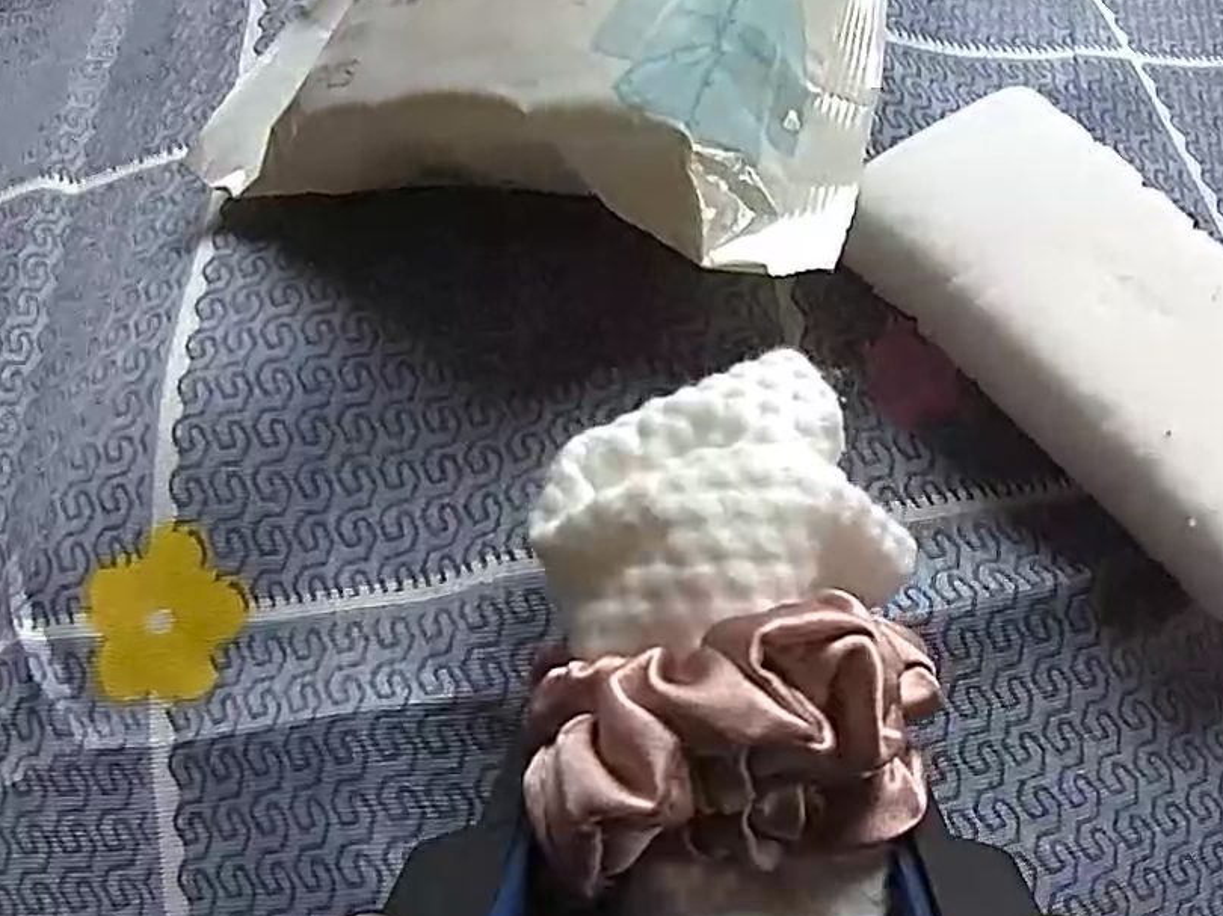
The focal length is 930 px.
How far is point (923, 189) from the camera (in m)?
0.15
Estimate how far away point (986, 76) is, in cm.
18.5
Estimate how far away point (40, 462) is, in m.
0.14
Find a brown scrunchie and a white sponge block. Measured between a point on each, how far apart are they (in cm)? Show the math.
Brown scrunchie: at (769, 741), depth ~ 9.2 cm
White sponge block: at (1146, 359), depth ~ 13.8 cm
Difference in the image plane ~ 8.2 cm
Depth difference = 13.8 - 9.2 = 4.6 cm
Distance = sqrt(difference in the image plane**2 + depth difference**2) = sqrt(8.2**2 + 4.6**2) = 9.4 cm
